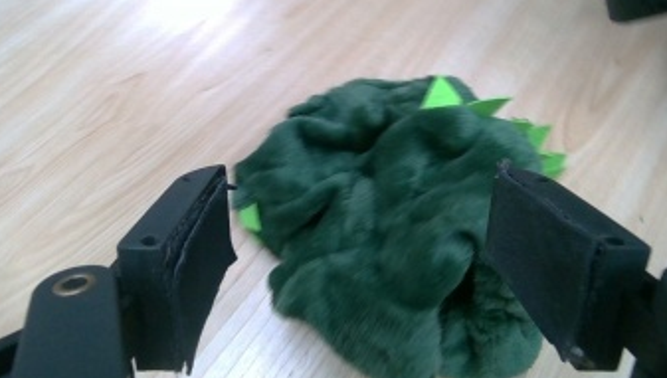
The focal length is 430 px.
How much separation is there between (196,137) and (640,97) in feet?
0.983

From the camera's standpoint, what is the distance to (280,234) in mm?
238

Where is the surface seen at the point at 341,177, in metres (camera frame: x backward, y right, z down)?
(-0.223, 0.004, -0.006)

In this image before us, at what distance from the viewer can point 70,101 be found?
29.8 cm

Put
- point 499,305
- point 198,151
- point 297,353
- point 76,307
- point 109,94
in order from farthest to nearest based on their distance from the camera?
point 109,94
point 198,151
point 297,353
point 499,305
point 76,307

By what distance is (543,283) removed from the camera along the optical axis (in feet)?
0.271

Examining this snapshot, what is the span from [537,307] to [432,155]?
0.415 feet

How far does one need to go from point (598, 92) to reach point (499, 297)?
0.183 m

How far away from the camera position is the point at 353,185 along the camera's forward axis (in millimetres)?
221

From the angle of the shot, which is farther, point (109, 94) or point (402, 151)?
point (109, 94)

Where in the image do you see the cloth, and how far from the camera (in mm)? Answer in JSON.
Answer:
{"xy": [390, 220], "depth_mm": 209}

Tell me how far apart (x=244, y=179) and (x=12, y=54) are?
23.5 centimetres

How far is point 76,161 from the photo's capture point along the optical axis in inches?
10.94

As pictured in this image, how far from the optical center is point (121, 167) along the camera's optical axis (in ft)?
0.904

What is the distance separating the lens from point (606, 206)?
260 millimetres

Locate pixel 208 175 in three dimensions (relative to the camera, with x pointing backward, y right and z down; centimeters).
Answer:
(-9.1, -2.7, -0.3)

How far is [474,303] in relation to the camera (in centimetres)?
20.8
